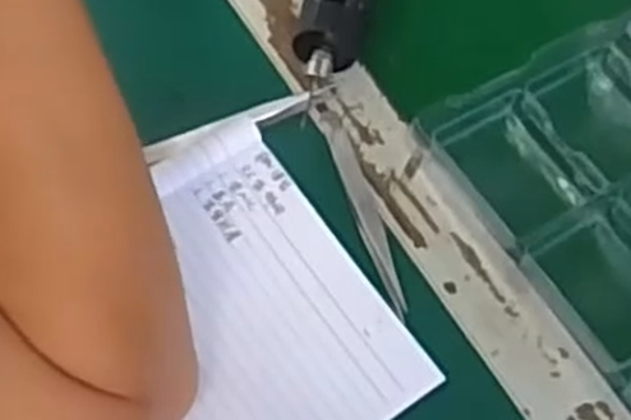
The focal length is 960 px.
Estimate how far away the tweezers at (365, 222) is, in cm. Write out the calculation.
Edges: (321, 99), (408, 311)
True size parallel to the image plane ~ 10.9 cm
Size in the image = sqrt((408 - 321)**2 + (311 - 99)**2) = 229 px
Depth = focal length * true size / size in the image = 960 * 10.9 / 229 = 45.7 cm
